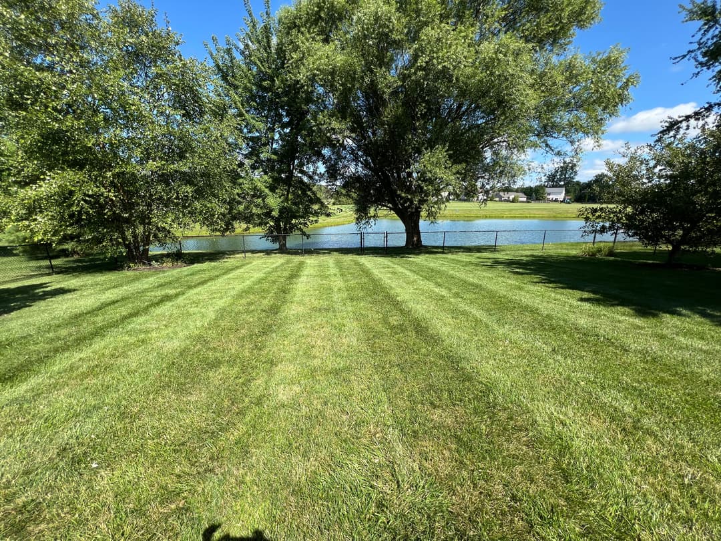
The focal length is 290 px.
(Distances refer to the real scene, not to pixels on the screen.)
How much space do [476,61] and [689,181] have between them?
7971mm

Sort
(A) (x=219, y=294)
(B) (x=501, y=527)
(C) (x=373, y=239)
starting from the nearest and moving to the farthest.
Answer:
(B) (x=501, y=527) < (A) (x=219, y=294) < (C) (x=373, y=239)

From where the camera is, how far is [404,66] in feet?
39.7

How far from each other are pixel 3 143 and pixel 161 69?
492 cm

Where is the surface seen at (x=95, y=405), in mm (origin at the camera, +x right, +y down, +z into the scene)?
(-2501, 1274, 2689)

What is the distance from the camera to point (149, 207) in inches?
384

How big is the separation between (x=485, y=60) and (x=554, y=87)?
3.65m

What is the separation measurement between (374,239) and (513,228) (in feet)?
66.2

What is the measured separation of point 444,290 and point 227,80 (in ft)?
56.4

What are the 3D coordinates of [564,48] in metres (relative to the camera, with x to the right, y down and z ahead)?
(10.20, -11.10, 14.27)

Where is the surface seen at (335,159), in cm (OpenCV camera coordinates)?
(-135, -597, 1541)

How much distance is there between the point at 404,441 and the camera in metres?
2.23

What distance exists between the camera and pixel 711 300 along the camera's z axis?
5.42 meters

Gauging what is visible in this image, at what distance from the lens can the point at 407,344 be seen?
384 cm

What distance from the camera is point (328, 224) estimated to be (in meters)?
48.8

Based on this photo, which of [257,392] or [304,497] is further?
[257,392]

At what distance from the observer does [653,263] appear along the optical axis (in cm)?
1005

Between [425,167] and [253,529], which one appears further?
[425,167]

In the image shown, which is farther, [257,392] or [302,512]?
[257,392]

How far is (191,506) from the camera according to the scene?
1.75m

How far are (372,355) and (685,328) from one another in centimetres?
456

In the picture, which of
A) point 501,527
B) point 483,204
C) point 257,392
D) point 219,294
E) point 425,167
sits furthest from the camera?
point 483,204

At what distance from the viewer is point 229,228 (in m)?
15.0
